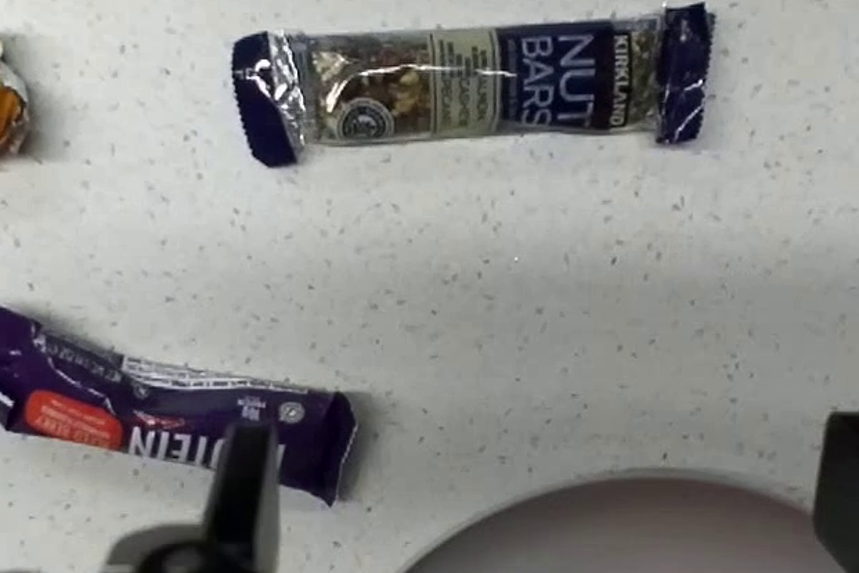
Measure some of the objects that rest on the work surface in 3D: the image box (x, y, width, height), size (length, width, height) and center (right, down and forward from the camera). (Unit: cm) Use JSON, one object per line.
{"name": "Kirkland nut bar", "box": [232, 4, 480, 163], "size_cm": [16.0, 4.3, 1.9], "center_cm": [1.3, -6.9, 35.6]}

